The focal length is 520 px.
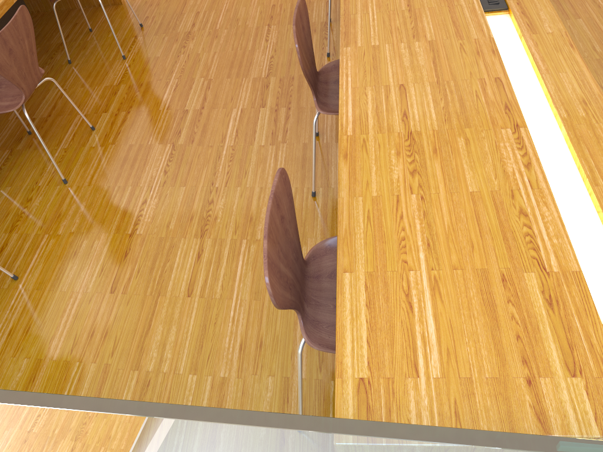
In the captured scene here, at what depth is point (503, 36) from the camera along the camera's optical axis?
1.80 metres

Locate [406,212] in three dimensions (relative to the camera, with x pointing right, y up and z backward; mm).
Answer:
(258, 32, -1280)

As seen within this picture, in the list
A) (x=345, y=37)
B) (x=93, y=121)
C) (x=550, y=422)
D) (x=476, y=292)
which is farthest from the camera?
(x=93, y=121)

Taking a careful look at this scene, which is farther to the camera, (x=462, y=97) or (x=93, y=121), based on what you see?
(x=93, y=121)

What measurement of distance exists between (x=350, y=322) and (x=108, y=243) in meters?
1.42

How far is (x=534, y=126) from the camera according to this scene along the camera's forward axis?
1469mm

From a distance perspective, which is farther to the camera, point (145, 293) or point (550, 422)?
point (145, 293)

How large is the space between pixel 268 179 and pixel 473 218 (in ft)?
4.04

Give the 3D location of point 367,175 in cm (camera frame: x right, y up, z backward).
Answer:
(18, 13, -138)

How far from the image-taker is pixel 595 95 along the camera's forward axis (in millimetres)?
1496

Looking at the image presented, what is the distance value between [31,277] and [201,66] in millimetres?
1576

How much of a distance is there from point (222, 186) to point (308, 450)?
162 centimetres

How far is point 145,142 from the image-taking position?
2.63 m

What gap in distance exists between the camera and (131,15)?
3645mm

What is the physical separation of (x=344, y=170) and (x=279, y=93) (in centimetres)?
149

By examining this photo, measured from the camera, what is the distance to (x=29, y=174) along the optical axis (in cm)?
256

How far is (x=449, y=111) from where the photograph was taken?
1526 millimetres

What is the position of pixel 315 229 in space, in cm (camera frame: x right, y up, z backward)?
(6, -2, -209)

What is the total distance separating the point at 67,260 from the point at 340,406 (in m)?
1.57

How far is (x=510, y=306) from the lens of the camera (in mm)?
1072

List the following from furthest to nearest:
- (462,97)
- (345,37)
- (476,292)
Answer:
1. (345,37)
2. (462,97)
3. (476,292)

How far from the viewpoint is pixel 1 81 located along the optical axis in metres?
2.45

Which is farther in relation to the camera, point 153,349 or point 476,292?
point 153,349
